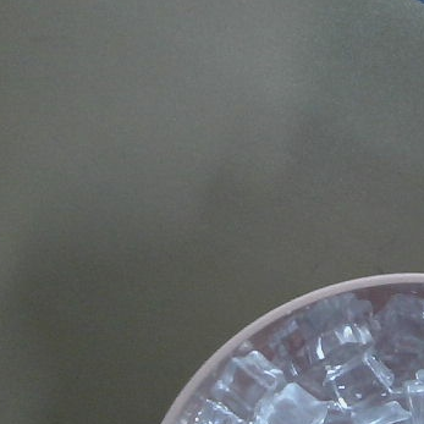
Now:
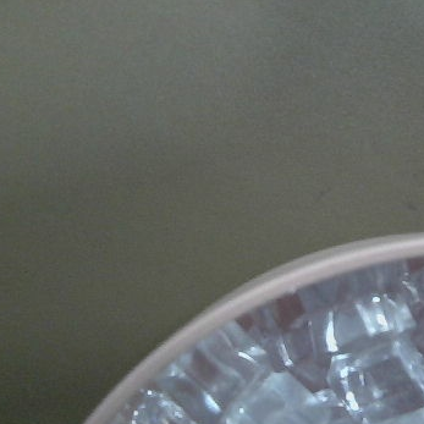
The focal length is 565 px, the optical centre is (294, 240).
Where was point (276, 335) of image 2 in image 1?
[288, 360]
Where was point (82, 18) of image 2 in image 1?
[154, 163]
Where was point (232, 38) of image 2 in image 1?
[250, 168]
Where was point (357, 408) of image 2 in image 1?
[346, 406]
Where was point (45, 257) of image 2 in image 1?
[129, 321]
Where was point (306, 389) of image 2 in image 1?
[312, 395]
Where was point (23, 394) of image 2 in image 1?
[113, 422]
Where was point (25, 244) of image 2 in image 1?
[115, 313]
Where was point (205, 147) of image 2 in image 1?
[236, 239]
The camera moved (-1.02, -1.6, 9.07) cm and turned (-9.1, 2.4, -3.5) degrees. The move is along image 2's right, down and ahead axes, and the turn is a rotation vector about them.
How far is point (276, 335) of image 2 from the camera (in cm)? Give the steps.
Same point in image 1: (288, 360)
Lens distortion: small
Corrected for the turn = (288, 360) rotated by (9.1, -2.4, 3.5) degrees = (260, 267)
Shift in y = 267 - 335 = -68 px
Pixels from centre = 267 - 240 = 27 px
Depth = (focal length * move down - pixels from centre * move ahead) / shift = (565 * (-1.6) - 27 * 9.07) / (-68) = (-904 - 244.89) / (-68) = -1148.89 / (-68) = 16.9 cm
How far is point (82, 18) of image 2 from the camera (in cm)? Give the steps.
Same point in image 1: (154, 163)
Lens distortion: small
Corrected for the turn = (154, 163) rotated by (9.1, -2.4, 3.5) degrees = (131, 58)
Shift in x = 131 - 82 = 49 px
Pixels from centre = 131 - 294 = -163 px
Depth = (focal length * move right - pixels from centre * move ahead) / shift = (565 * (-1.02) - (-163) * 9.07) / 49 = (-576.3 - (-1478.41)) / 49 = 902.11 / 49 = 18.4 cm
